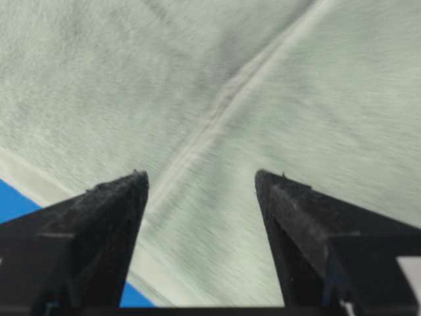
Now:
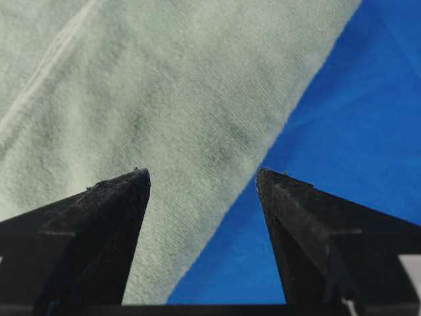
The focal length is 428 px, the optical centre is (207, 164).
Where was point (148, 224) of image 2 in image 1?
hidden
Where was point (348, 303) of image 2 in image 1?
on the gripper
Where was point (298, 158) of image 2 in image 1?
out of view
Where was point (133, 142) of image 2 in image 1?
hidden
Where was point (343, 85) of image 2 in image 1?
out of view
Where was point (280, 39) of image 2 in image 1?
out of view
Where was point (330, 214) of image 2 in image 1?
on the gripper
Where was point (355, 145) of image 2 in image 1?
out of view
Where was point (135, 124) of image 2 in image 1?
hidden
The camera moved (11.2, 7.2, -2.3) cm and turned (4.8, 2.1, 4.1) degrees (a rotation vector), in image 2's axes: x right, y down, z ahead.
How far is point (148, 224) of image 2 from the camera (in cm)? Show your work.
In image 1: hidden, so can't triangulate
Estimated depth ≈ 30.8 cm
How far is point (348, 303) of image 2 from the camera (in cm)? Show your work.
In image 1: it moves with the camera, so can't triangulate
Estimated depth ≈ 8.5 cm
